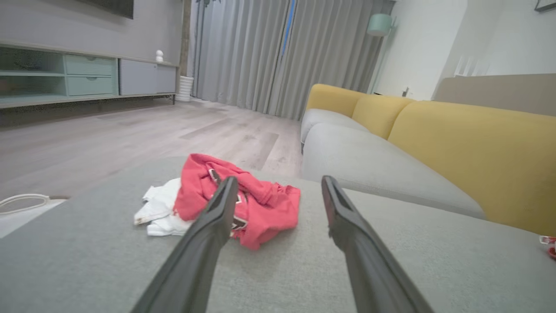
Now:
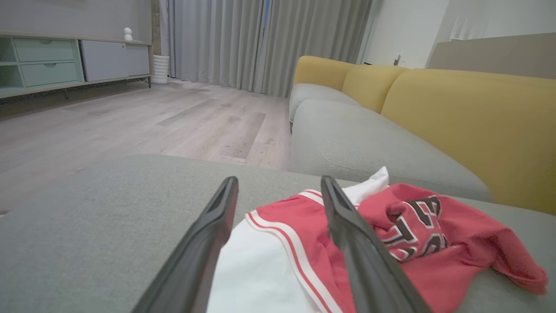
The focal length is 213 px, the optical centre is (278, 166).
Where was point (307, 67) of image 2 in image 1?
[320, 94]
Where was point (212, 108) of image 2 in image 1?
[229, 126]
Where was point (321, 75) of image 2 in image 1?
[333, 102]
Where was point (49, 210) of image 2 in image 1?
[127, 186]
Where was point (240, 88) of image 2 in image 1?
[256, 109]
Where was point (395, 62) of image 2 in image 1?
[403, 94]
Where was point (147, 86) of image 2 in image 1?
[171, 103]
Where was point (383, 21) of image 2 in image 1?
[393, 55]
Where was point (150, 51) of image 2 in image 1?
[177, 72]
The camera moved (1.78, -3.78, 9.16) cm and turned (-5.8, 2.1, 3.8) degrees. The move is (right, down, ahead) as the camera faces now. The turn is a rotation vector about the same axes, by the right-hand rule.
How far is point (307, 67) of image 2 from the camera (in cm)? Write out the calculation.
Same point in image 1: (320, 94)
Lens distortion: small
Corrected for the turn = (320, 94) rotated by (5.8, -2.1, -3.8) degrees = (308, 67)
Parallax in x = 308 − 307 = 1 px, too small to triangulate
Depth by eye ≈ 259.8 cm
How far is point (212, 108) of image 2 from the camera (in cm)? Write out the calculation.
Same point in image 1: (229, 126)
Lens distortion: small
Corrected for the turn = (229, 126) rotated by (5.8, -2.1, -3.8) degrees = (216, 106)
Parallax in x = 216 − 212 = 4 px, too small to triangulate
Depth by eye ≈ 216.3 cm
